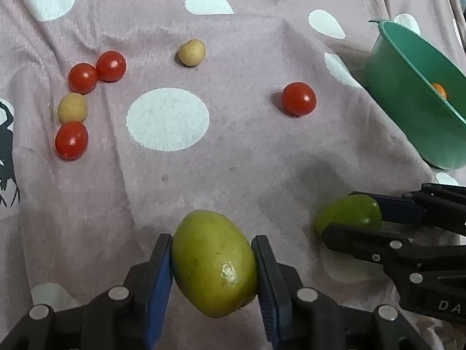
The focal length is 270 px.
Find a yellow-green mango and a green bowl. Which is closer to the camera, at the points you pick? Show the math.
Yellow-green mango: pixel (214, 268), depth ≈ 9.3 cm
Green bowl: pixel (433, 133), depth ≈ 19.6 cm
Comparison: 9.3 < 19.6
Answer: yellow-green mango
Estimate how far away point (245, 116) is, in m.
0.227
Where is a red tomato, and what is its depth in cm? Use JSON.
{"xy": [298, 99], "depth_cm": 22.1}
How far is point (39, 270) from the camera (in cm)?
11.1
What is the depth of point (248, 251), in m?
0.102
